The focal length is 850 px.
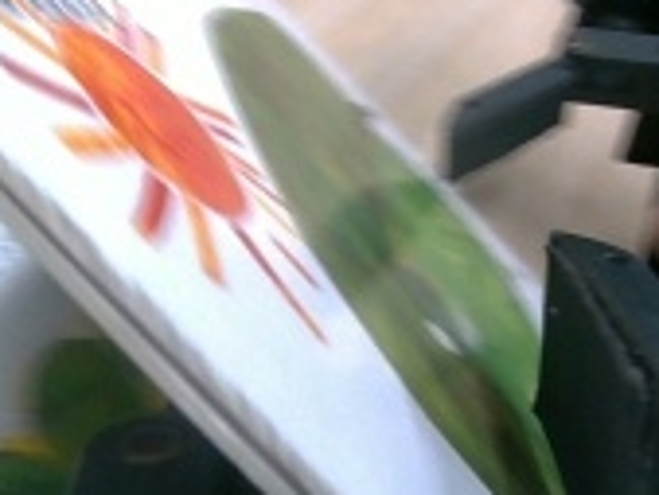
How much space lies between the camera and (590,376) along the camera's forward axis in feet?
0.288

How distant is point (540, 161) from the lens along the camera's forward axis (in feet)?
1.008

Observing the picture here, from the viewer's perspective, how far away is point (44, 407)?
13.9cm

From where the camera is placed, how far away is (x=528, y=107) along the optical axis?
21.5 centimetres

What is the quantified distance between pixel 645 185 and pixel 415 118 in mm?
144

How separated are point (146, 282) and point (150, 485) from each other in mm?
17

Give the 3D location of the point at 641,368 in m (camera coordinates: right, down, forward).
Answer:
(0.029, 0.011, 0.077)

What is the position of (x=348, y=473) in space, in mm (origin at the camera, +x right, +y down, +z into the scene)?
(2, 18, 67)

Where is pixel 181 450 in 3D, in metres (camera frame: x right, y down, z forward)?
(-0.013, 0.017, 0.073)

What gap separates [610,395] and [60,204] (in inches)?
2.15

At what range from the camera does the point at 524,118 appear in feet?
0.713

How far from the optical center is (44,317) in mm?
148

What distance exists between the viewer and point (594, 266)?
0.094m

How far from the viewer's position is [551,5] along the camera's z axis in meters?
0.396

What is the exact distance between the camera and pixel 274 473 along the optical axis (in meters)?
0.062
